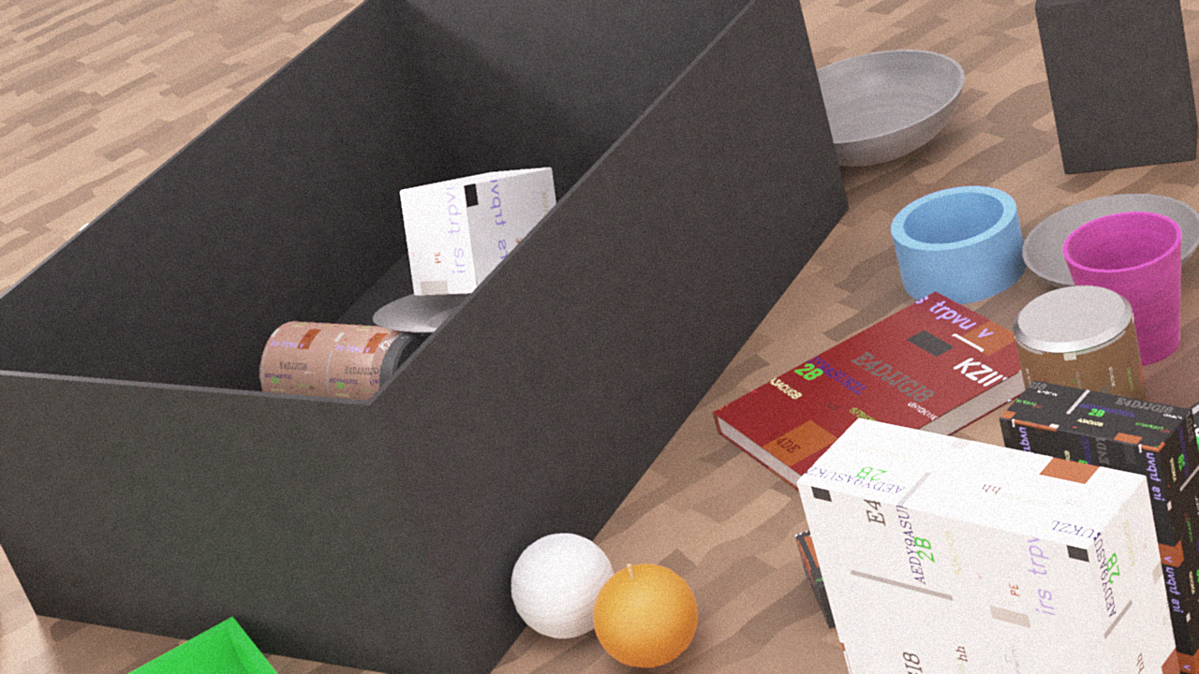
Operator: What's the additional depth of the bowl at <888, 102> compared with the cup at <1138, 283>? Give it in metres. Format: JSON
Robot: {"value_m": 0.48}
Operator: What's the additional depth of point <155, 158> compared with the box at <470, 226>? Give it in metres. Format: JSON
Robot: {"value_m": 0.62}
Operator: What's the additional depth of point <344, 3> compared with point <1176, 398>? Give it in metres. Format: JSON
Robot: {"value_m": 1.12}
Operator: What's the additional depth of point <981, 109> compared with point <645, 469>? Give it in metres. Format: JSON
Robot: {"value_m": 0.34}
